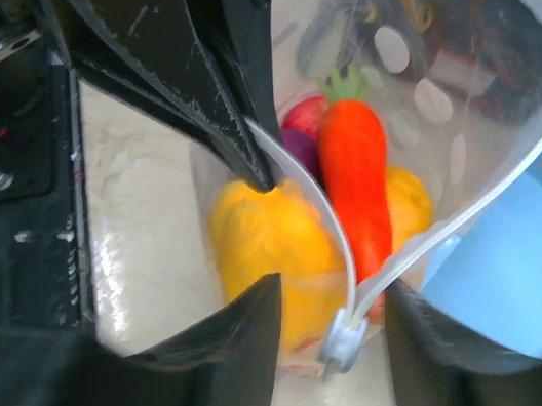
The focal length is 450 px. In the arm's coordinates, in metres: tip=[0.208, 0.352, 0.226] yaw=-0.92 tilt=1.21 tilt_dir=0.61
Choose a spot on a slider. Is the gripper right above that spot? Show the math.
Slider: pixel (341, 341)
Spot straight below the gripper: (301, 349)
Offset right in the picture ~ 0.001 m
Offset up in the picture ~ -0.021 m
Picture right, in the arm's axes = (cos(yaw), sin(yaw)) = (cos(-0.92), sin(-0.92)) = (0.606, -0.796)
Picture up, in the arm's axes = (-sin(yaw), cos(yaw)) = (0.796, 0.606)
Move = offset right * picture right + offset up * picture up = 0.001 * (0.606, -0.796) + (-0.021) * (0.796, 0.606) = (-0.016, -0.014) m
Goal = tip + move = (0.208, 0.352) + (-0.016, -0.014) = (0.192, 0.338) m
Length of the move = sqrt((-0.016)**2 + (-0.014)**2) = 0.021 m
Lined up (within 0.02 m)? 0.021 >= 0.02, so no
